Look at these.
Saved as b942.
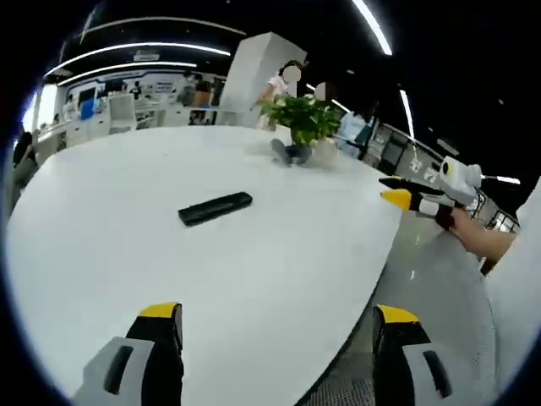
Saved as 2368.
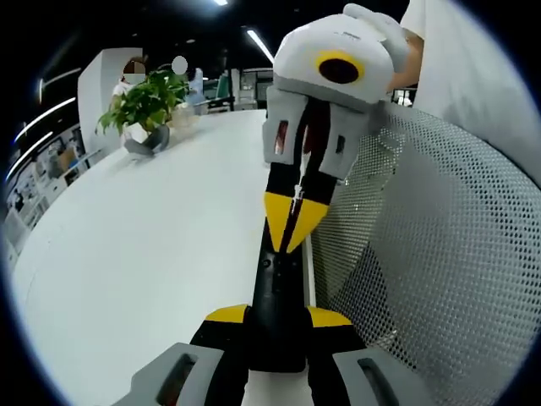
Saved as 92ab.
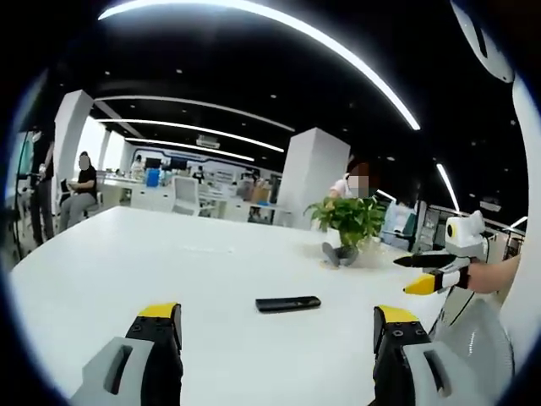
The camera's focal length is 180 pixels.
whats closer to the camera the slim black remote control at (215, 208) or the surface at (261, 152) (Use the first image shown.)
The slim black remote control at (215, 208)
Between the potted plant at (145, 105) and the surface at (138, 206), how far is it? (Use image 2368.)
439 millimeters
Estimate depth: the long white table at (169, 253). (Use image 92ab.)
456 millimeters
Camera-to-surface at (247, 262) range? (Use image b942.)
240 millimeters
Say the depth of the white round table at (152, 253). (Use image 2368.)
159 millimeters
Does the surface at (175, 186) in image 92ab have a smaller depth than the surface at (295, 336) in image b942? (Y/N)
N
